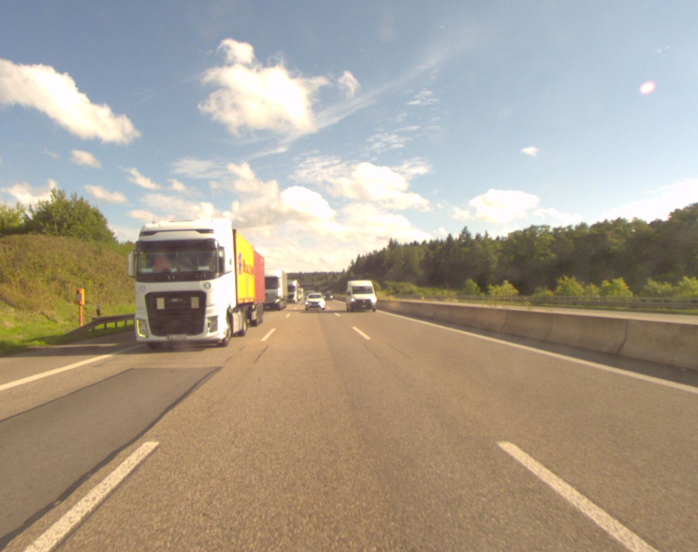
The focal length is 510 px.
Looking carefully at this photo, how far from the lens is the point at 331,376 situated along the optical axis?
10014mm

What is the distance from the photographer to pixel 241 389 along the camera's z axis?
349 inches

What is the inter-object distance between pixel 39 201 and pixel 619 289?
61301mm

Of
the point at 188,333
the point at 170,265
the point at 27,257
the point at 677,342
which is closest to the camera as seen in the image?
the point at 677,342

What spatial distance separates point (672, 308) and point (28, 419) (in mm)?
43001

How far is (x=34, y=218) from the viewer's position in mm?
50634

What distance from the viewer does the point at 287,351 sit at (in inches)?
569

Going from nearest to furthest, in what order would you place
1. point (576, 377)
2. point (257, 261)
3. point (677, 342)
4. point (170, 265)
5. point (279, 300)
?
point (576, 377) < point (677, 342) < point (170, 265) < point (257, 261) < point (279, 300)

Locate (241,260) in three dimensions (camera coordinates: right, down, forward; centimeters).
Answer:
(-403, -56, 1868)

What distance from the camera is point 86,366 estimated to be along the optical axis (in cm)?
1218

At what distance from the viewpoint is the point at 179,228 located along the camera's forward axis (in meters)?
14.4

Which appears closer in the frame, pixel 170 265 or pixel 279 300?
pixel 170 265

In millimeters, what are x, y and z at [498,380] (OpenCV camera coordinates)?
(2636, 1885, 9463)

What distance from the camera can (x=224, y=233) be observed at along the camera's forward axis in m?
15.4

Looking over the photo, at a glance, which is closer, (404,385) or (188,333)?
(404,385)

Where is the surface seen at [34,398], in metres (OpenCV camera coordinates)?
(-5.42, 2.10, 8.34)

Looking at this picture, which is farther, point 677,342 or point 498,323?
point 498,323

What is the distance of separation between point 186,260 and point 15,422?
9.73m

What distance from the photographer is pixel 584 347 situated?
13116 mm

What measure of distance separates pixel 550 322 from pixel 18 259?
28.6 metres

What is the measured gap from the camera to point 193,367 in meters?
11.7

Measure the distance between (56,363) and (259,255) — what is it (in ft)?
45.9

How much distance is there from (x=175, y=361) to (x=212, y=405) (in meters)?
5.72
